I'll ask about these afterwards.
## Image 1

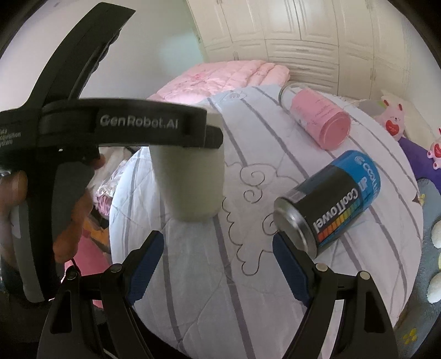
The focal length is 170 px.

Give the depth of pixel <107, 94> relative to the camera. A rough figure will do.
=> ~175 cm
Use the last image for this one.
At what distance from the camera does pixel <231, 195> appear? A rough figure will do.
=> ~21 cm
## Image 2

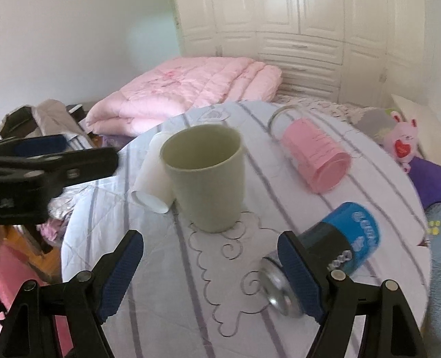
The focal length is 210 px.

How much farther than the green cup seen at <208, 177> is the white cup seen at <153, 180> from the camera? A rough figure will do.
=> ~7 cm
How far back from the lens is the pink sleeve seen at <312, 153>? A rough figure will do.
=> ~24 cm
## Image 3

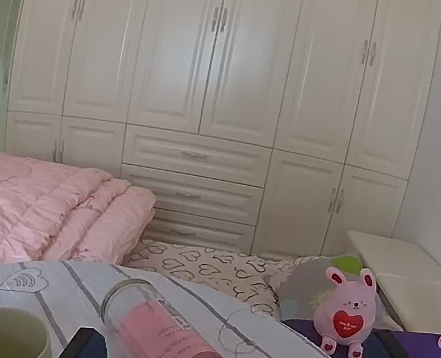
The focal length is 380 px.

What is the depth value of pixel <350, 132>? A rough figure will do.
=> ~194 cm
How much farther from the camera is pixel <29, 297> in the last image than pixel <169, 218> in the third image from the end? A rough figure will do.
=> 19 cm
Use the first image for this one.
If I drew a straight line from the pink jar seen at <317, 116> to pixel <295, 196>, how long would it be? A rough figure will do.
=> ~14 cm
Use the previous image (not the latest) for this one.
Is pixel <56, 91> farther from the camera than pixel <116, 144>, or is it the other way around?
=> pixel <56, 91>
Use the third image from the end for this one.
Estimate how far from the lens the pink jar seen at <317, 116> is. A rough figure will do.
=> ~19 cm
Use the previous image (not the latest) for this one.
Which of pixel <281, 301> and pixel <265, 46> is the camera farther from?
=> pixel <265, 46>
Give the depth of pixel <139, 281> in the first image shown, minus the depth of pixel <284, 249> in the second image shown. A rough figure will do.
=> -3 cm
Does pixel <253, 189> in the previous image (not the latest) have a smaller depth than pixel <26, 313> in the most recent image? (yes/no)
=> no
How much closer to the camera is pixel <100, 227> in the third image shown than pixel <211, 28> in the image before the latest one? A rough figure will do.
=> 45 cm
